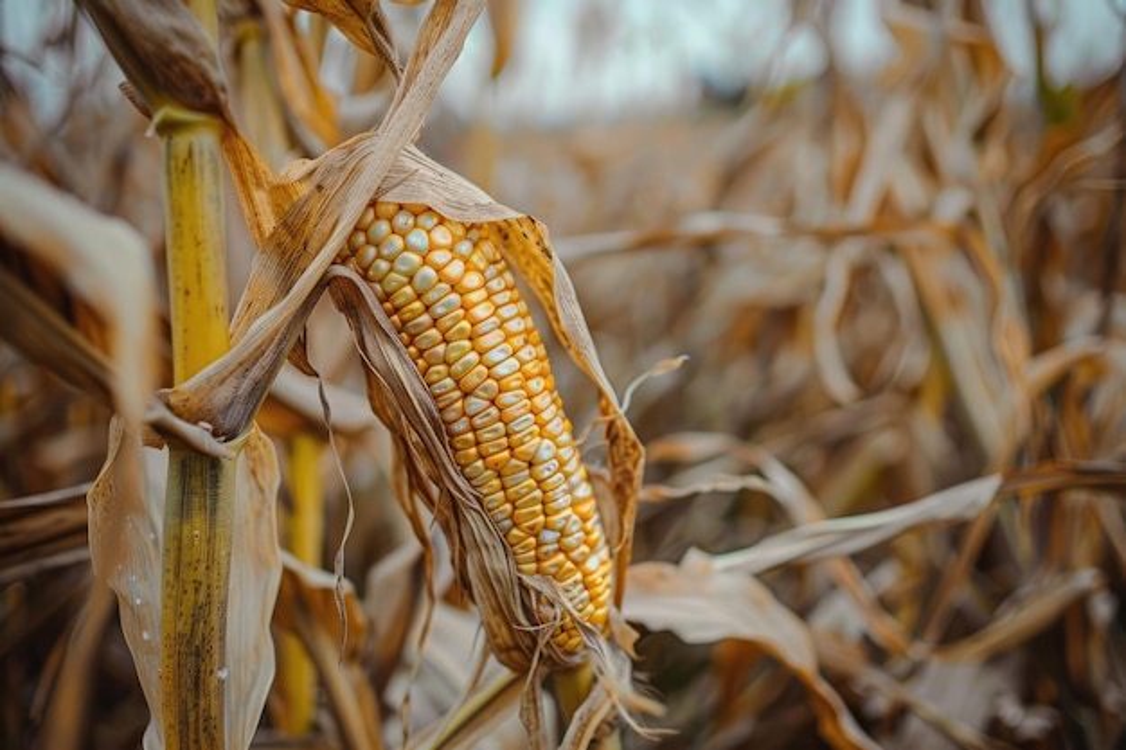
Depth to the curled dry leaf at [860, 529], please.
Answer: That's 60 cm.
